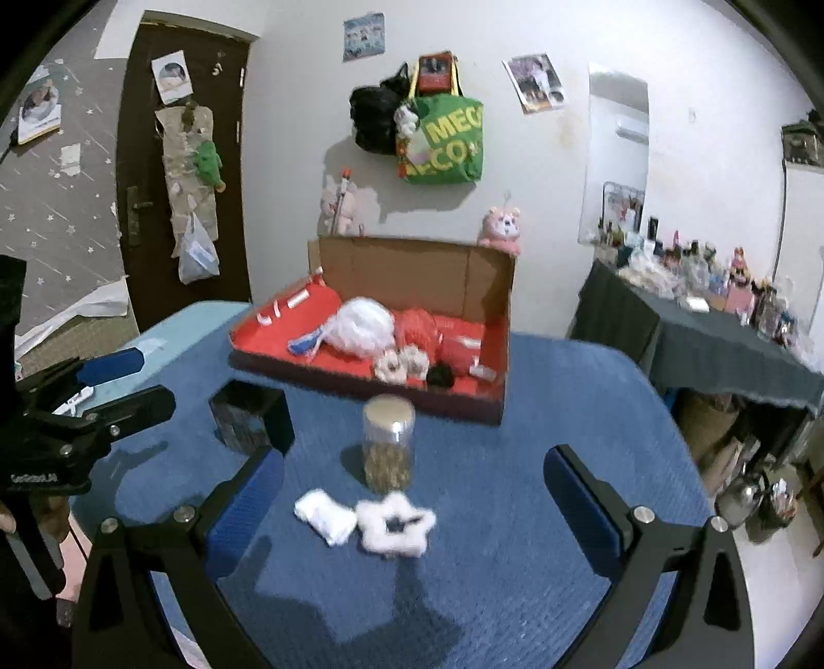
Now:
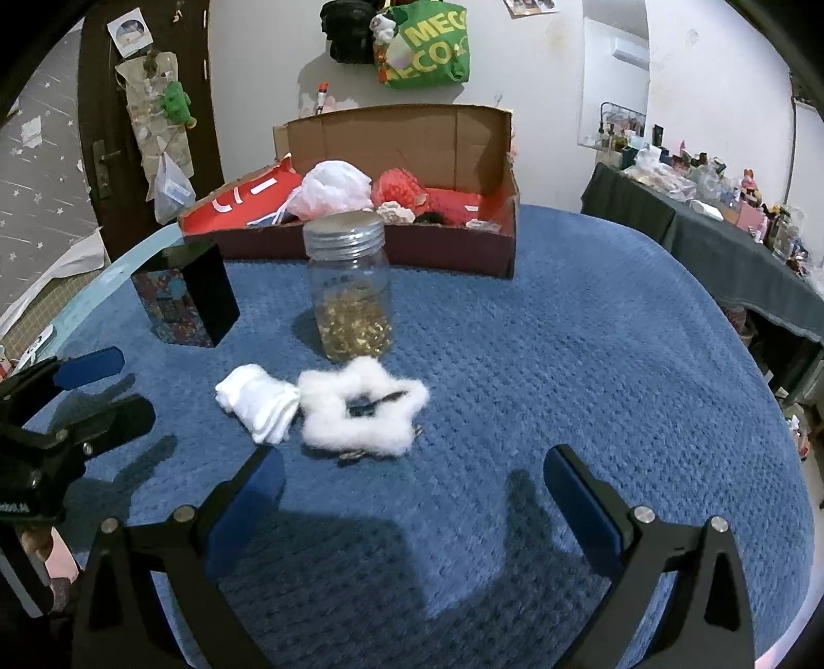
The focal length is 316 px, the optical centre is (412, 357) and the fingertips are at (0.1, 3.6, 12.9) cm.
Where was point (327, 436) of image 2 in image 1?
[377, 545]
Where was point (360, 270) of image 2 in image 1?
[398, 443]
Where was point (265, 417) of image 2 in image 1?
[337, 531]
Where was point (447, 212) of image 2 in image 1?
[455, 351]
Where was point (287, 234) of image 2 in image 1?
[331, 377]
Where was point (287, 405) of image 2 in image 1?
[350, 523]
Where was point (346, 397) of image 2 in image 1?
[386, 518]
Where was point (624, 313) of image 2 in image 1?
[586, 450]
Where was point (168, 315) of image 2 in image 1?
[240, 435]
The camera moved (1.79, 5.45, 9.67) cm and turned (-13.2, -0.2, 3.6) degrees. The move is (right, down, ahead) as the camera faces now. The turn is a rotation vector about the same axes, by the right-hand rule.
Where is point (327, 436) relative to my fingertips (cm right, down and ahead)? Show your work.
Same point in image 1: (377, 545)
Lens distortion: significant, but it mostly cancels in the depth
With the camera's turn undone = (377, 545) rotated by (13.2, 0.2, -3.6) degrees = (390, 458)
Shift in x = 390 - 327 = 63 px
Pixels from centre = 390 - 412 = -22 px
Depth = (focal length * move right - pixels from centre * move ahead) / shift = (316 * 1.79 - (-22) * 9.67) / 63 = (565.64 - (-212.74)) / 63 = 778.38 / 63 = 12.4 cm
Right of the camera ≈ -3.5 cm
Down from the camera ≈ 3.3 cm
From the fingertips = (right, down, depth) - fingertips = (-3.5, 3.3, 12.4) - (0.1, 3.6, 12.9) = (-3.6, -0.3, -0.5) cm
Between the fingers? maybe
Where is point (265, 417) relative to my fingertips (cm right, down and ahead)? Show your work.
Same point in image 1: (337, 531)
Lens distortion: significant, but it mostly cancels in the depth
With the camera's turn undone = (337, 531) rotated by (13.2, 0.2, -3.6) degrees = (353, 449)
Shift in x = 353 - 265 = 88 px
Pixels from centre = 353 - 412 = -59 px
Depth = (focal length * move right - pixels from centre * move ahead) / shift = (316 * 1.79 - (-59) * 9.67) / 88 = (565.64 - (-570.53)) / 88 = 1136.17 / 88 = 12.9 cm
Right of the camera ≈ -6.6 cm
Down from the camera ≈ 2.7 cm
From the fingertips = (right, down, depth) - fingertips = (-6.6, 2.7, 12.9) - (0.1, 3.6, 12.9) = (-6.7, -0.9, 0.0) cm
Between the fingers? no
